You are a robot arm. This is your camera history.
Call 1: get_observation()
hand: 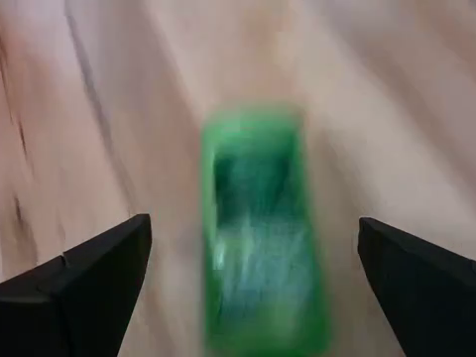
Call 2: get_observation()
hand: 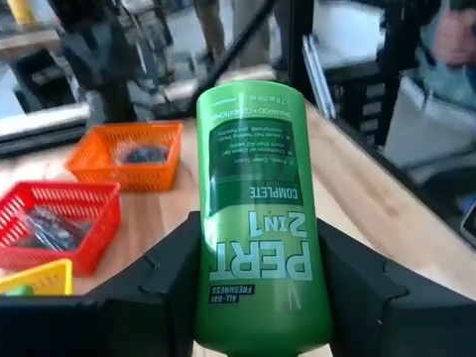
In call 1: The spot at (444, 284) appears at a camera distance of 2.8 inches.
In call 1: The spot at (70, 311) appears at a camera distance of 2.4 inches.
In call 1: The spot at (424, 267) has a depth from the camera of 3.0 inches.
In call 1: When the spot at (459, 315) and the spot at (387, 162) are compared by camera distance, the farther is the spot at (387, 162).
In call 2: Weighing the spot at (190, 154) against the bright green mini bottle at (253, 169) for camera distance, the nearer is the bright green mini bottle at (253, 169).
